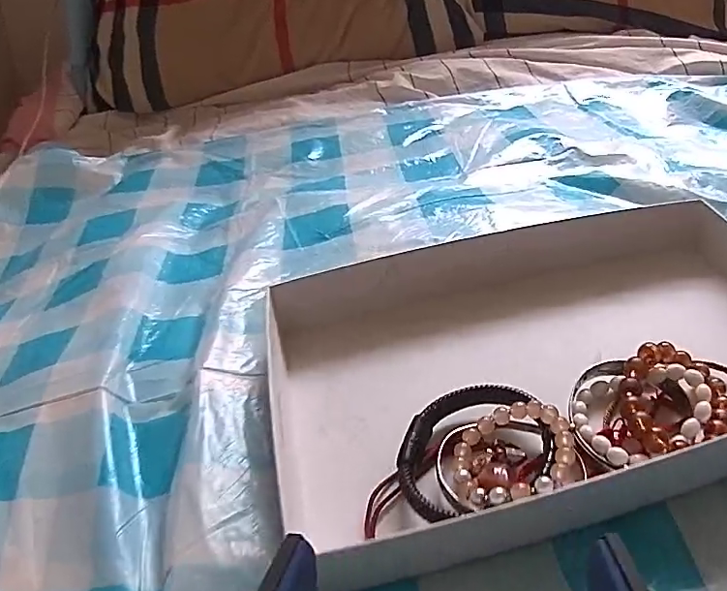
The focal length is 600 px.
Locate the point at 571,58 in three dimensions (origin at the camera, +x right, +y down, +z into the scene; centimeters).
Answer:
(28.6, -35.4, 78.5)

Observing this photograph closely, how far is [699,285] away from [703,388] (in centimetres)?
12.4

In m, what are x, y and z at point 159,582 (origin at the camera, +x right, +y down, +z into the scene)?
(-0.097, 0.125, 0.237)

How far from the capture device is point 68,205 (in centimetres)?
66.2

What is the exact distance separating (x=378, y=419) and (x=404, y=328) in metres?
0.069

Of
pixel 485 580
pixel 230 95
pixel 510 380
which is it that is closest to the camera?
pixel 485 580

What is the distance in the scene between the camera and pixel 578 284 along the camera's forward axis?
0.357 meters

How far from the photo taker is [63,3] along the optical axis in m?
0.836

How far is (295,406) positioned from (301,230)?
21.5 centimetres

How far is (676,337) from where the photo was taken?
304 mm

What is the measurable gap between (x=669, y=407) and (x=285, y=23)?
32.55 inches

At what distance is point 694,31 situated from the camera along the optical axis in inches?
34.76

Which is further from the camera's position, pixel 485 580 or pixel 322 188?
pixel 322 188

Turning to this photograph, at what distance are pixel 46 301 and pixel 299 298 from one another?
270 millimetres

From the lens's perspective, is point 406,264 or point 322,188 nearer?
point 406,264

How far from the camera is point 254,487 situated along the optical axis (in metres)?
0.268

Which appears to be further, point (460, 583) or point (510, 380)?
point (510, 380)

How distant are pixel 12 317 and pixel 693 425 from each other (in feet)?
1.713

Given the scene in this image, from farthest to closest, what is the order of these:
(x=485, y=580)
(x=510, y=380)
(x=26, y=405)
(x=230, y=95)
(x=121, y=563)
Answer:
1. (x=230, y=95)
2. (x=26, y=405)
3. (x=510, y=380)
4. (x=121, y=563)
5. (x=485, y=580)

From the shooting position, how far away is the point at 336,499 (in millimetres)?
260

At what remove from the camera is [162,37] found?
2.831 feet

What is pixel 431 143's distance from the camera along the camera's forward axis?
0.640 m

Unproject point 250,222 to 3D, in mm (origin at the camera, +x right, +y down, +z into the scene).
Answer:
(-104, -68, 539)
